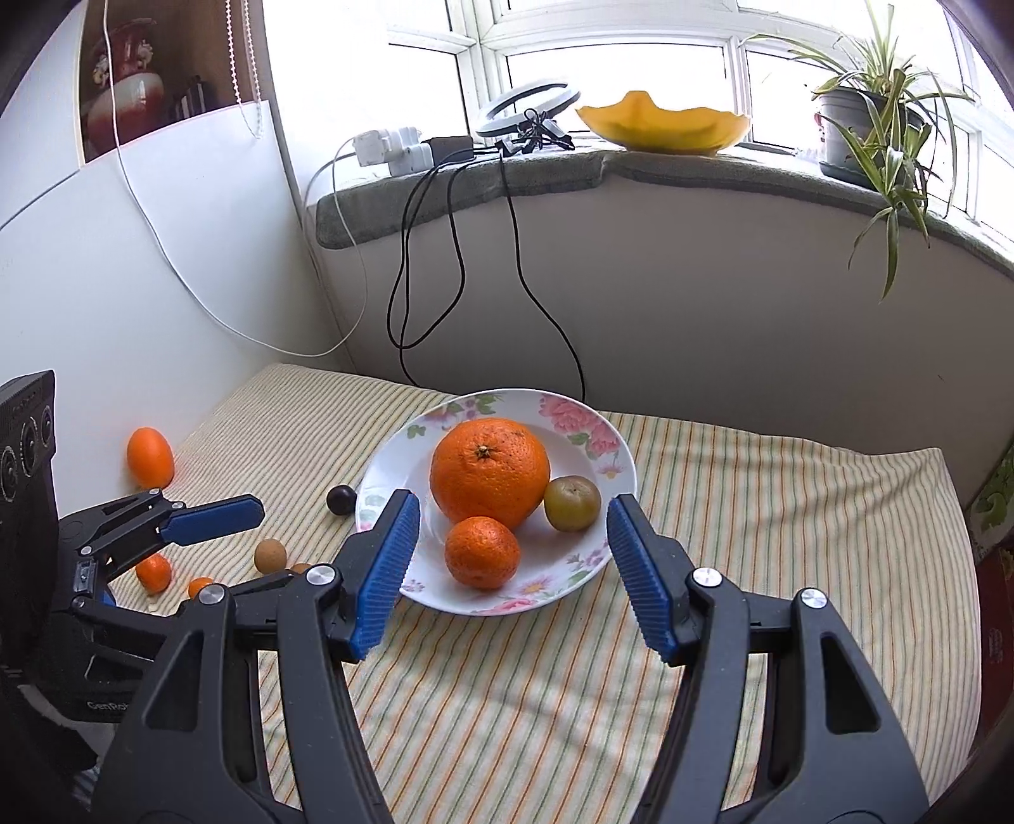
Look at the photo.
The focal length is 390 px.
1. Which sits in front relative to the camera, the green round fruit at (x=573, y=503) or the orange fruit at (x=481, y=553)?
the orange fruit
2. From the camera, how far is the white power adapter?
41.4 cm
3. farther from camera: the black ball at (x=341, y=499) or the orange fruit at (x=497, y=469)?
the black ball
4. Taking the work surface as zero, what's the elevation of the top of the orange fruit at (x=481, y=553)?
5.4 cm
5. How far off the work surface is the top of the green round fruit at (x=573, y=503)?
4.0 cm
